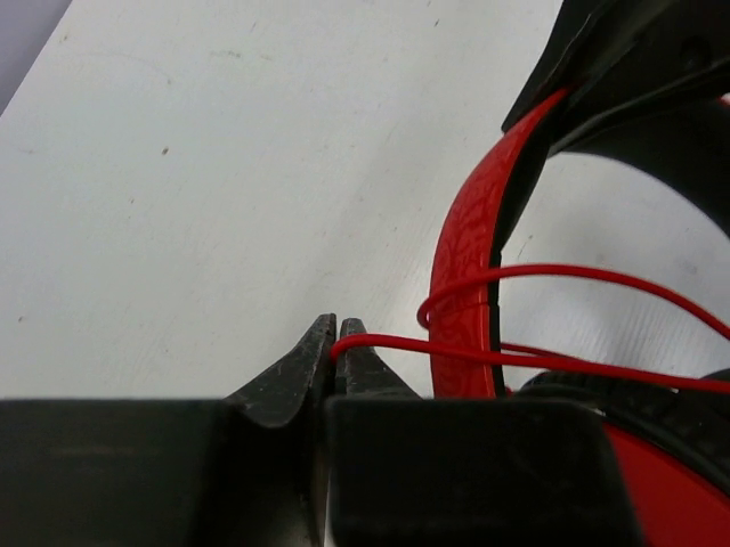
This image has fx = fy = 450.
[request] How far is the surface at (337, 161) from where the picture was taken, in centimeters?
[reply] Roughly 37.2 cm.
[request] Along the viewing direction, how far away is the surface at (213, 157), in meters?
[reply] It's roughly 0.402 m from the lens.
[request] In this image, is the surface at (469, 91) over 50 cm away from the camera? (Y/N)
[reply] N
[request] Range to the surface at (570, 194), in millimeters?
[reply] Maybe 321 mm.
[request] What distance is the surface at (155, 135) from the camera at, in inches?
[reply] Approximately 16.7 in.
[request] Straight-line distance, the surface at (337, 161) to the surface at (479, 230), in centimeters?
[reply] 26.8 cm
